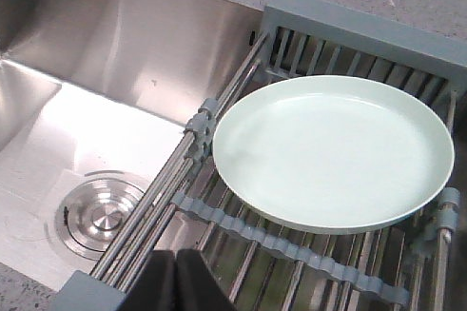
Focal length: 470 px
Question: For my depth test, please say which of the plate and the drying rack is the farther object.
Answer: the drying rack

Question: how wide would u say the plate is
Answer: 0.175 meters

